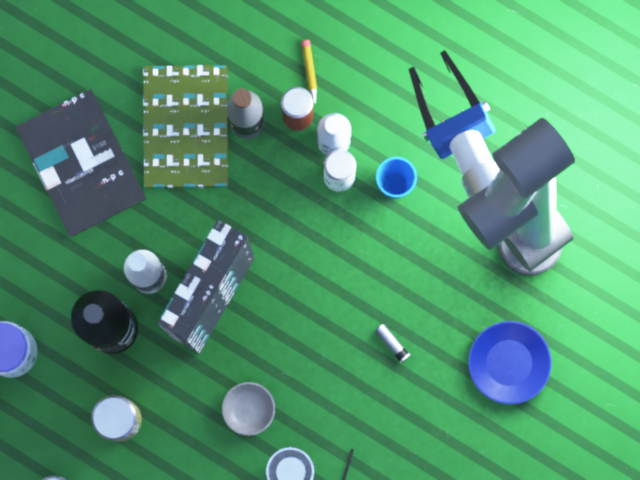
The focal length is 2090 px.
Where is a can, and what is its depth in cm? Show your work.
Location: (339, 170)
Edge pixels: (324, 171), (354, 171)
Apparent span = 354 - 324 = 30 px
Physical span ≈ 5.0 cm
Depth = focal length × physical span / apparent span = 2090 × 5.0 / 30 = 348.3 cm
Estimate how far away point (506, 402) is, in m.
3.541
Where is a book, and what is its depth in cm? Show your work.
Location: (185, 126)
Edge pixels: (185, 66), (185, 187)
Apparent span = 187 - 66 = 121 px
Physical span ≈ 21.1 cm
Depth = focal length × physical span / apparent span = 2090 × 21.1 / 121 = 364.5 cm
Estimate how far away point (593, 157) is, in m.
3.611
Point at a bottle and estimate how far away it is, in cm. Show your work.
Location: (145, 271)
Edge pixels: (133, 283), (157, 259)
Apparent span = √((157 - 133)² + (283 - 259)²) = 34 px
Physical span ≈ 5.8 cm
Depth = focal length × physical span / apparent span = 2090 × 5.8 / 34 = 356.5 cm
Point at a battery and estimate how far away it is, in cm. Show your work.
Location: (392, 343)
Edge pixels: (378, 327), (405, 358)
Apparent span = √((405 - 378)² + (358 - 327)²) = 41 px
Physical span ≈ 7.0 cm
Depth = focal length × physical span / apparent span = 2090 × 7.0 / 41 = 356.8 cm
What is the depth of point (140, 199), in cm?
359.2
